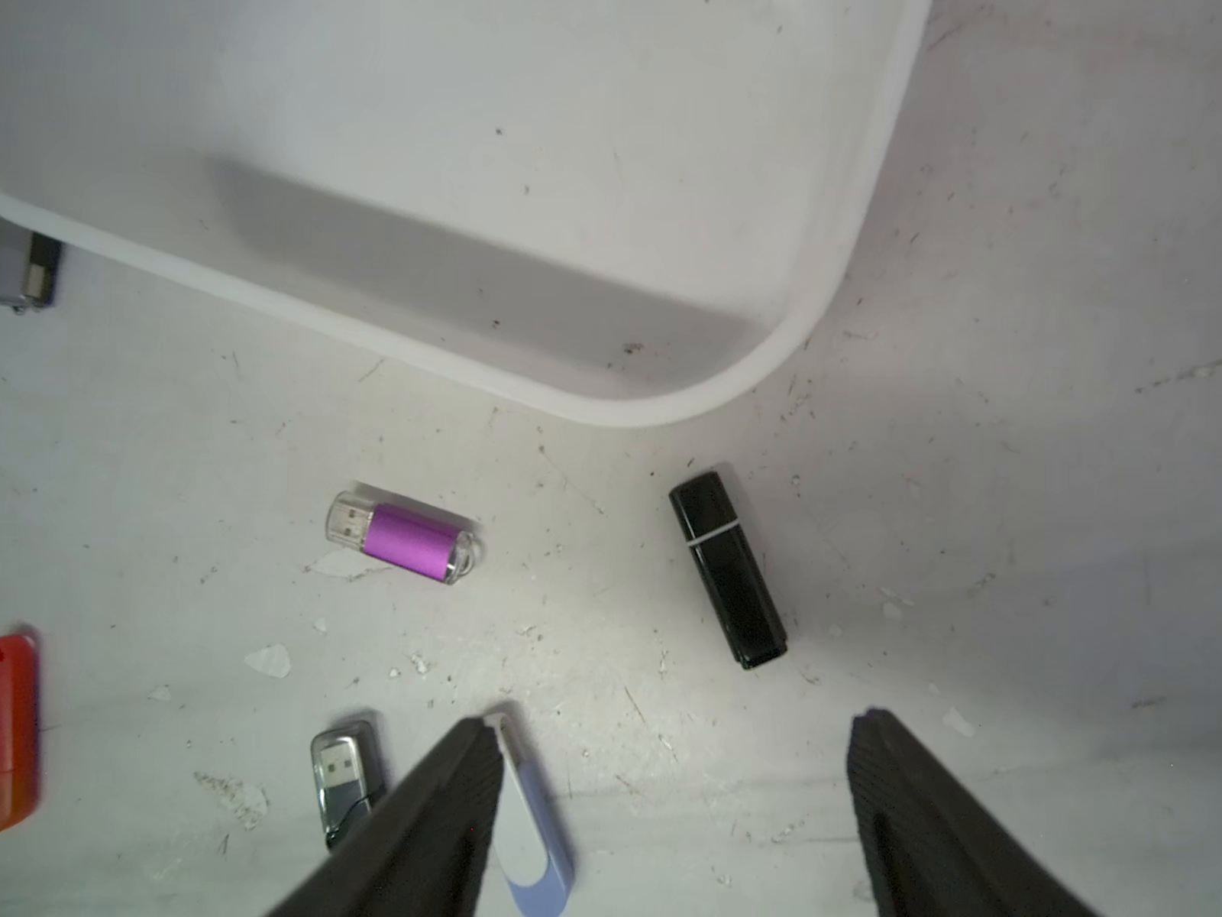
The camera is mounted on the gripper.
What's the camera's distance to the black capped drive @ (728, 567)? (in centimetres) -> 16.2cm
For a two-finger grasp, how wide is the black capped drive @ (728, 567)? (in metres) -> 0.018m
